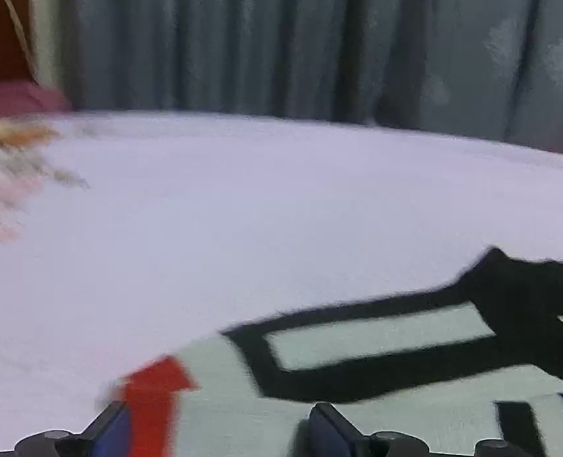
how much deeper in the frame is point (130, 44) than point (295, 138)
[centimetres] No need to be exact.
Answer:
89 cm
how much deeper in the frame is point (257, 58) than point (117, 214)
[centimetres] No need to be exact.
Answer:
109 cm
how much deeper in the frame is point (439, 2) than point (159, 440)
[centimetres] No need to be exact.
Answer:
107 cm
